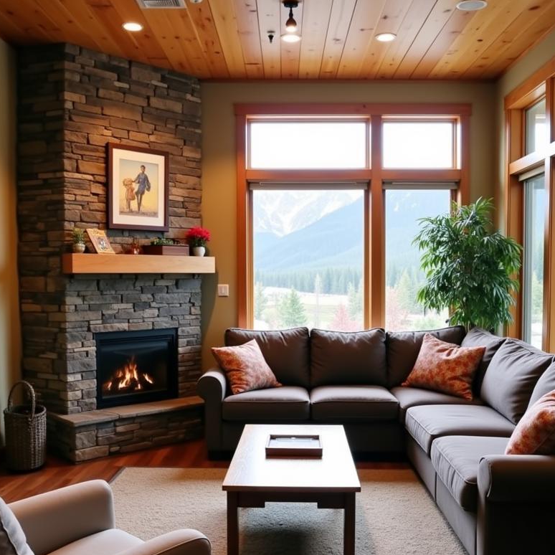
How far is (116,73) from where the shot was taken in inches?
187

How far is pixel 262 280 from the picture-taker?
5522 millimetres

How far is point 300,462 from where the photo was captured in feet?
9.63

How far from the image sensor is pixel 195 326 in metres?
5.23

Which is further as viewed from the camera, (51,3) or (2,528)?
(51,3)

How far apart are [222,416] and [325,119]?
2.92m

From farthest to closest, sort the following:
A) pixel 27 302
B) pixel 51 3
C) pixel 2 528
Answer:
pixel 27 302 → pixel 51 3 → pixel 2 528

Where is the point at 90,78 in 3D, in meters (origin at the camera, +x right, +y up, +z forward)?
(-1.45, 1.54, 4.59)

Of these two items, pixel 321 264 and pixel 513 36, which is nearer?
pixel 513 36

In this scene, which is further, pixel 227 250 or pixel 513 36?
pixel 227 250

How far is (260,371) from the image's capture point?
457 cm

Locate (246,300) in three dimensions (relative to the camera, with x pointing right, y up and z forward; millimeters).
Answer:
(-291, -214, 5397)

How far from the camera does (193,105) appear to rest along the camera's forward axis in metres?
5.27

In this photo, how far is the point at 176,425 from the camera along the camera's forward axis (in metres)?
4.76

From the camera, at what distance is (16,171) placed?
4.57 meters

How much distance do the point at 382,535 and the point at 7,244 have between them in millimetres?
3372

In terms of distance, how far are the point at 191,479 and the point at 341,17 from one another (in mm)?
3268

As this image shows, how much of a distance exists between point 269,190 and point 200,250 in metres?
0.93

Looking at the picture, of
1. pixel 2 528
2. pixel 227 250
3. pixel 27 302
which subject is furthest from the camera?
pixel 227 250

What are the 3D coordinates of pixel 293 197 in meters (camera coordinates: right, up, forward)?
(0.15, 0.75, 5.52)

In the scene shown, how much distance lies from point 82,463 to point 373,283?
293 cm

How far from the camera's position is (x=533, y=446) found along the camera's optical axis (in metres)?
2.51

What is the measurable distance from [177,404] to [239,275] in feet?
4.27
